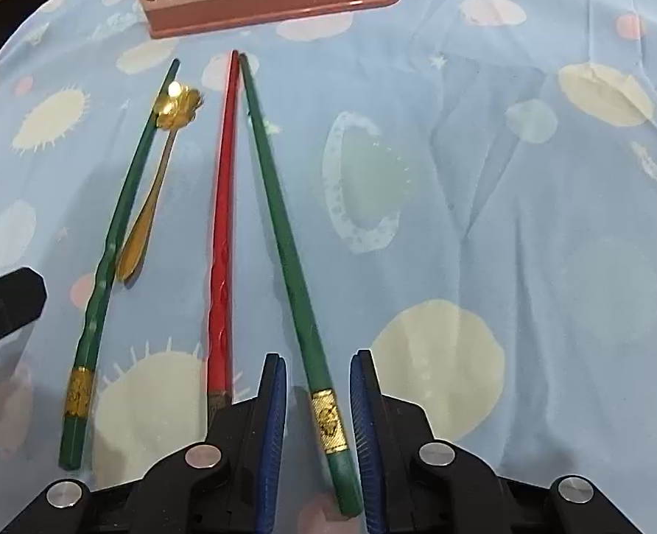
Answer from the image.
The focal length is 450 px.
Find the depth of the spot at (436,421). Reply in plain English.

That's 13.1 cm.

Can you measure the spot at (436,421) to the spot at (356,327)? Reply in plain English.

4.1 cm

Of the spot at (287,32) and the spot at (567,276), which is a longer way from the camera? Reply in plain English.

The spot at (287,32), I'd say.

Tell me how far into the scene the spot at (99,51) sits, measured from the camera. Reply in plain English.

It's about 30.1 cm away.

